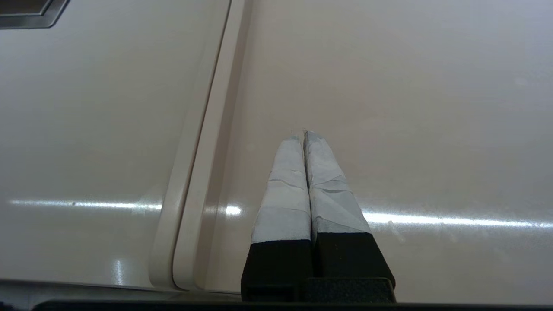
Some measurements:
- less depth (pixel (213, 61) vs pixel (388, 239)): pixel (388, 239)
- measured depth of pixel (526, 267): 189 mm
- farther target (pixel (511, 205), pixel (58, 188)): pixel (58, 188)
